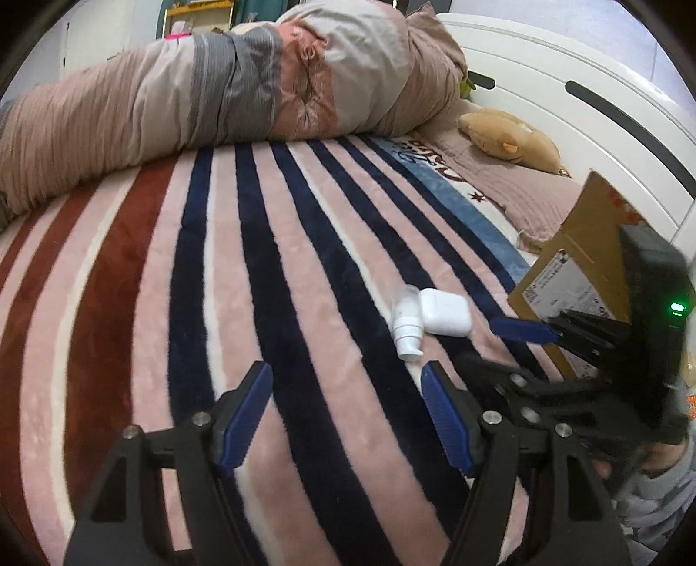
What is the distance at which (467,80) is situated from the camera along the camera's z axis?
1.999ft

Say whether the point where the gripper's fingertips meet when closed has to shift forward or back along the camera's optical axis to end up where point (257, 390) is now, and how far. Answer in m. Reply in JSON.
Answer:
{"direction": "back", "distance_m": 0.032}

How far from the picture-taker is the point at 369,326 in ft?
0.69

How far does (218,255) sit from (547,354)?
1.154ft

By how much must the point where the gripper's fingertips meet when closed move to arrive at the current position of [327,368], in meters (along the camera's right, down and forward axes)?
(-0.013, 0.016, 0.049)

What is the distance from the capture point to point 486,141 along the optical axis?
0.41 m

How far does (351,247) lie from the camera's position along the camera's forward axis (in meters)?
0.27

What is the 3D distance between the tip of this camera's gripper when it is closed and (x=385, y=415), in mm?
62

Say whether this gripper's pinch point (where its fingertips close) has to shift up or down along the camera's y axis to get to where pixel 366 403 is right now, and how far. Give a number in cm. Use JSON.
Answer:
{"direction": "down", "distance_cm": 3.8}

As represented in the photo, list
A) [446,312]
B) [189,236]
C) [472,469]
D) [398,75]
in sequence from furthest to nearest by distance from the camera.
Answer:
[398,75] → [189,236] → [446,312] → [472,469]

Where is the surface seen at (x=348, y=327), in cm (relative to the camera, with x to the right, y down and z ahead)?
(0.1, 2.5, 20.5)

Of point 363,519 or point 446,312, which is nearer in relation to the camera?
point 363,519

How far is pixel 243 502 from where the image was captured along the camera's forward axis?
10.9 cm

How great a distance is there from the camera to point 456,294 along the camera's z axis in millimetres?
231

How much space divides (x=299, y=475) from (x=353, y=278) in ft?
0.54

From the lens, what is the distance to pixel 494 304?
25.6 centimetres

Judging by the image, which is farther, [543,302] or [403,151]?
[403,151]

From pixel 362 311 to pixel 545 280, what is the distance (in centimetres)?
18.6

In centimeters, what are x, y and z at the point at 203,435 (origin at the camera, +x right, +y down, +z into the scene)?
(-4.4, 4.4, 6.6)

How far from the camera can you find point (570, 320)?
0.16m

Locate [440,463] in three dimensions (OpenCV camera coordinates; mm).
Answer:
(63, 113, 146)

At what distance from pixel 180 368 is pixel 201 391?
2.4cm

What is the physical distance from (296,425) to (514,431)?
0.412 ft

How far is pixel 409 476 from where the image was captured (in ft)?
0.45

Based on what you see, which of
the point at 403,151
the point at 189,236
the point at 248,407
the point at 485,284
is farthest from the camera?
the point at 403,151

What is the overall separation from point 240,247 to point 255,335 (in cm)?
10.0

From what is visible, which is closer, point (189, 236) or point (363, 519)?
point (363, 519)
